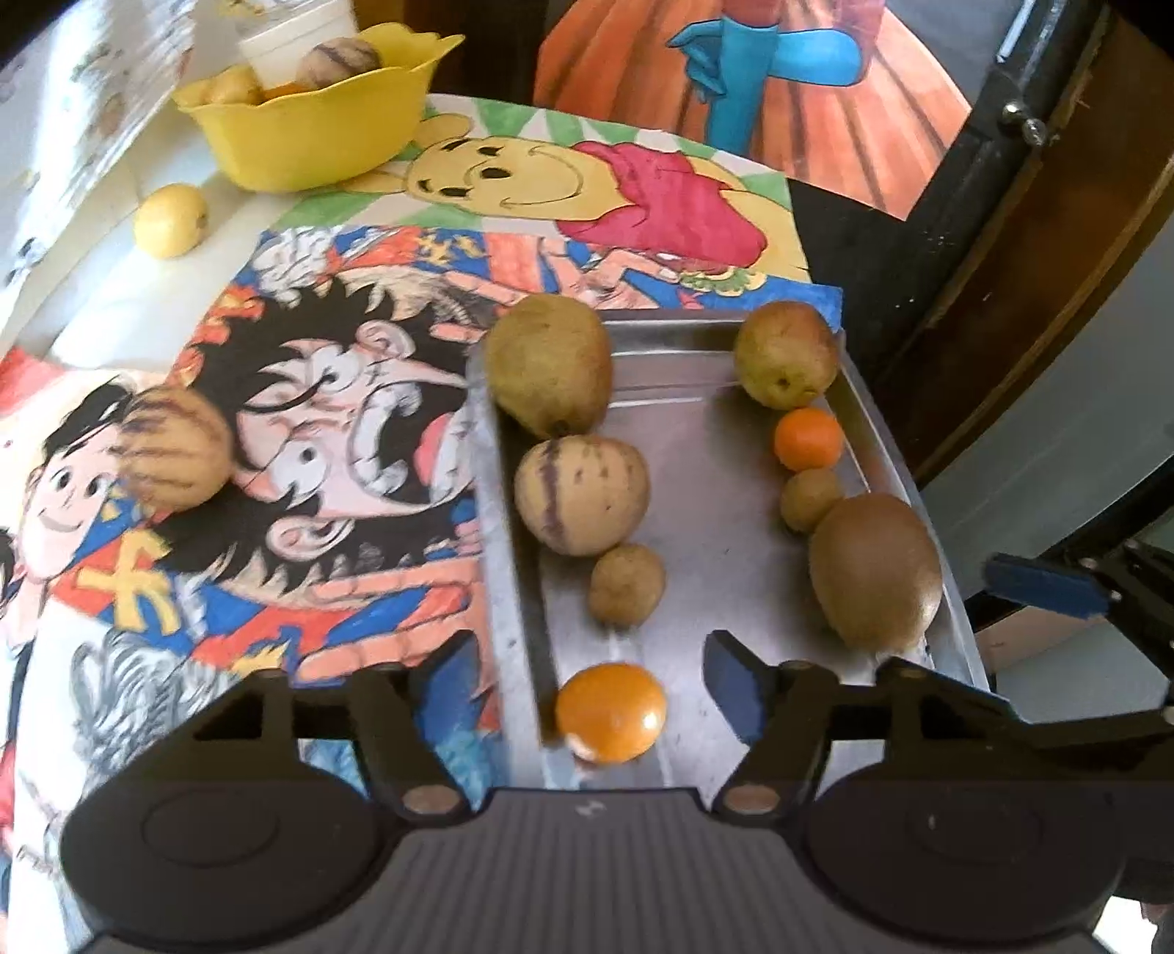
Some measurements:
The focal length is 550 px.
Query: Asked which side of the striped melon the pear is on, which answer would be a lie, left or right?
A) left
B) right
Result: A
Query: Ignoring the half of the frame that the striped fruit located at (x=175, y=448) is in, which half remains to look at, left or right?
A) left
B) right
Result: B
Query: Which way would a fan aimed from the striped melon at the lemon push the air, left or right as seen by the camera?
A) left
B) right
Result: A
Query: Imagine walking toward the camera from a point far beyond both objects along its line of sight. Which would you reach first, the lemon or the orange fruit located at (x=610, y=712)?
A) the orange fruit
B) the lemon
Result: B
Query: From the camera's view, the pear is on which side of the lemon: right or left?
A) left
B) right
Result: B
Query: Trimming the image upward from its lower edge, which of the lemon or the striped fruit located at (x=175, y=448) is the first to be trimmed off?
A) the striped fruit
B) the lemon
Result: A
